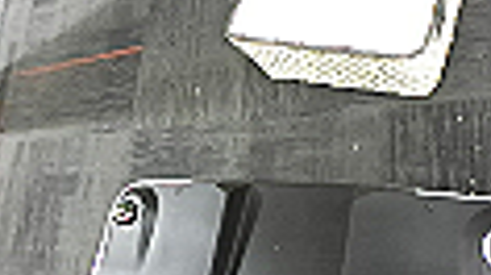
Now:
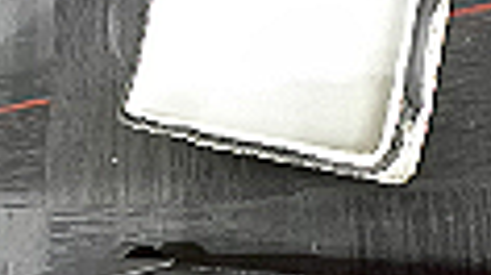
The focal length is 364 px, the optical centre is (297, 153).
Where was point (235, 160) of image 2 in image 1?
[296, 87]
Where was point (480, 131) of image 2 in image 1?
[485, 60]
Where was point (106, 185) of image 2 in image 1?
[185, 110]
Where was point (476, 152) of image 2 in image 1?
[481, 74]
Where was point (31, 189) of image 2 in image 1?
[119, 117]
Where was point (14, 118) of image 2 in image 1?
[109, 63]
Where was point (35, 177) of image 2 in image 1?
[124, 107]
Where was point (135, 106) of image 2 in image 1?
[236, 29]
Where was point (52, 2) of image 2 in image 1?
out of view
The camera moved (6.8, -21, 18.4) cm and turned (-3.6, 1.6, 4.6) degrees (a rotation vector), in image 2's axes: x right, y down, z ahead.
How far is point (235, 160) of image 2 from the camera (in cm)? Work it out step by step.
Match in image 1: (296, 87)
Lens distortion: small
Corrected for the turn = (296, 87) rotated by (3.6, -1.6, -4.6) degrees = (279, 64)
Shift in y = 64 - 160 = -96 px
Pixels from centre = 64 - 153 = -89 px
Depth = (focal length * move down - pixels from centre * move ahead) / shift = (364 * (-21) - (-89) * 18.4) / (-96) = (-7644 - (-1637.6)) / (-96) = -6006.4 / (-96) = 62.6 cm
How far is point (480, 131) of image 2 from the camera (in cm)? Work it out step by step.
Match in image 1: (485, 60)
Lens distortion: small
Corrected for the turn = (485, 60) rotated by (3.6, -1.6, -4.6) degrees = (467, 22)
Shift in y = 22 - 131 = -109 px
Pixels from centre = 22 - 153 = -131 px
Depth = (focal length * move down - pixels from centre * move ahead) / shift = (364 * (-21) - (-131) * 18.4) / (-109) = (-7644 - (-2410.4)) / (-109) = -5233.6 / (-109) = 48.0 cm
